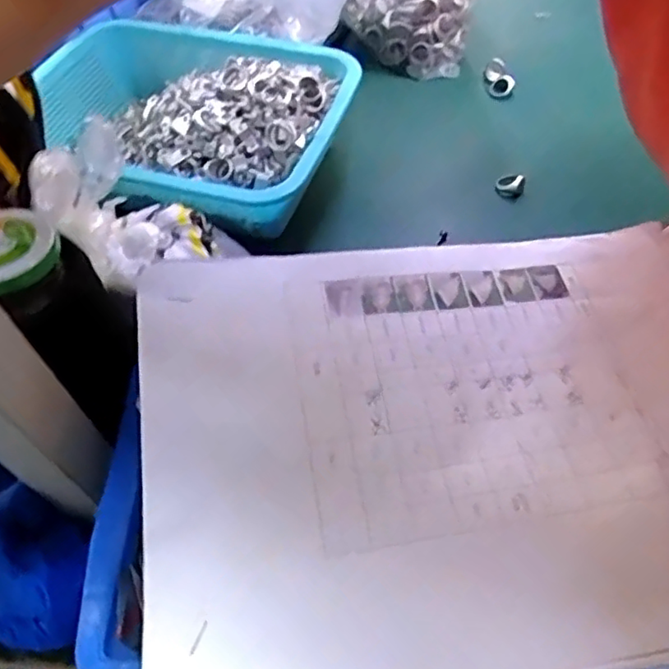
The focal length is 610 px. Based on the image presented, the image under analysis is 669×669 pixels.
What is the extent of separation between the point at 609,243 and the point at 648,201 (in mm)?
153

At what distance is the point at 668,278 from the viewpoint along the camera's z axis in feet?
1.106

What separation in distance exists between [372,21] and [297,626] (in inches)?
21.58

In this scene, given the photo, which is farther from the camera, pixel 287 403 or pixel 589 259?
pixel 589 259

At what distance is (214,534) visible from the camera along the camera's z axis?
253 millimetres

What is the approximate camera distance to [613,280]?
339 mm

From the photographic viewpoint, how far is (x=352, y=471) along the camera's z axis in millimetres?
271

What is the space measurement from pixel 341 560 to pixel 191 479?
0.072 meters

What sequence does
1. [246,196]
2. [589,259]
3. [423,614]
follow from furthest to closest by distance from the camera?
1. [246,196]
2. [589,259]
3. [423,614]

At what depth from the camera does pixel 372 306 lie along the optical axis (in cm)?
31.5

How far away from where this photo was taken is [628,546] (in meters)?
0.256

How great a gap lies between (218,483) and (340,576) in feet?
0.211

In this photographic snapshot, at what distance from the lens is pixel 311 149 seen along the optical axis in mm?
442

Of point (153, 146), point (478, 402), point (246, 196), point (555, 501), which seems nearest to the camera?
point (555, 501)

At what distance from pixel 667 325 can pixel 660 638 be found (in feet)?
0.522

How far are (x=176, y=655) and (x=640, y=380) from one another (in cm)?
24.6

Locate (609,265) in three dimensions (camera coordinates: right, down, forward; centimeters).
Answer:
(15.5, -3.9, 34.4)

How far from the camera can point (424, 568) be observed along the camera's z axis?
24.7 cm

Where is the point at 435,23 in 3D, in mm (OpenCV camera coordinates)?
(95, -294, 575)

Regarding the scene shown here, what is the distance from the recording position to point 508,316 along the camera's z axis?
0.323 m

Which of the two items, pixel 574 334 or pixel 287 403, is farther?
pixel 574 334

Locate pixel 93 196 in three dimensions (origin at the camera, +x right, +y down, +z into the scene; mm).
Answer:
(-146, -84, 370)
